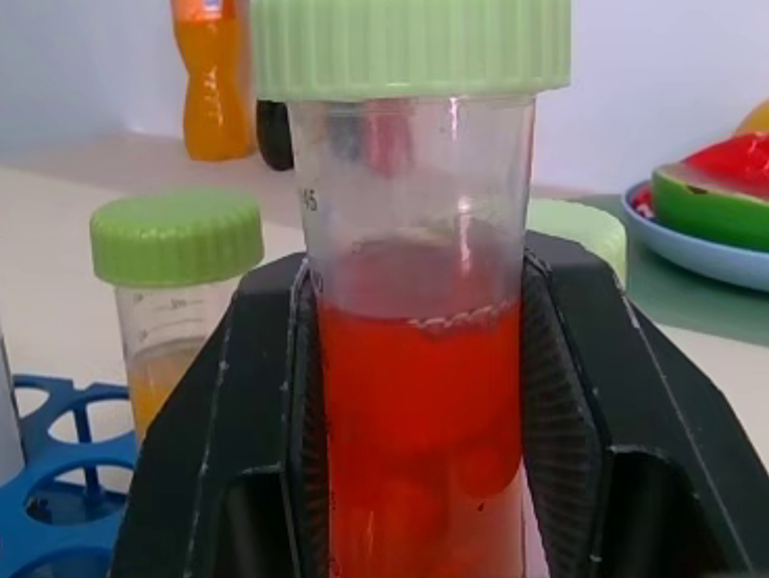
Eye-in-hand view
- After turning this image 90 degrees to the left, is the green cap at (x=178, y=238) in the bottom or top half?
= bottom
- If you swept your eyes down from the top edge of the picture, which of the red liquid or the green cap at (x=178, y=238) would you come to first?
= the green cap
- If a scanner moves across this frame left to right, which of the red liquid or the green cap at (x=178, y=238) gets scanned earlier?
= the green cap
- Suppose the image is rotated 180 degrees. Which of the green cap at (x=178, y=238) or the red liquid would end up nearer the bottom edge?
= the green cap
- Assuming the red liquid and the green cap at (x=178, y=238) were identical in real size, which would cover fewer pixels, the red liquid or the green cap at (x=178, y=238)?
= the green cap
